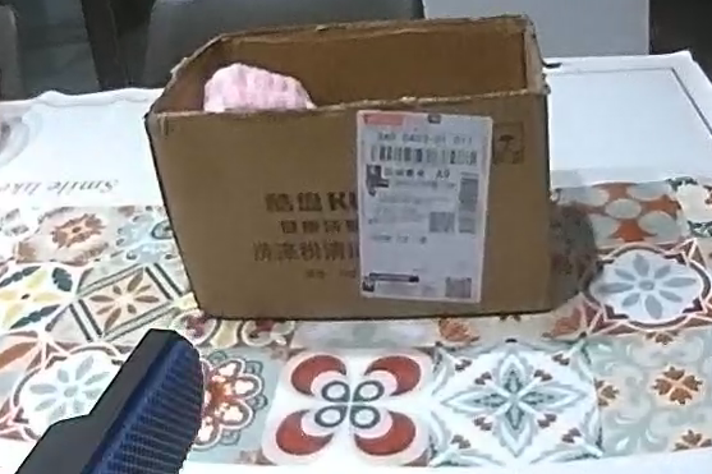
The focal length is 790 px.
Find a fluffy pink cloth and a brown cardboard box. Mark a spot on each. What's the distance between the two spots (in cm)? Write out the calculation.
Fluffy pink cloth: pixel (240, 84), depth ≈ 50.1 cm
Brown cardboard box: pixel (275, 217), depth ≈ 44.9 cm
Offset in the image plane ≈ 8.7 cm
Depth offset = 50.1 - 44.9 = 5.2 cm
Distance = √(offset in the image plane² + depth offset²) = √(8.7² + 5.2²) = 10.1 cm
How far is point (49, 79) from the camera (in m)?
1.927
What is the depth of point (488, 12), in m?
1.698
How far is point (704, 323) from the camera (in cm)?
45.1
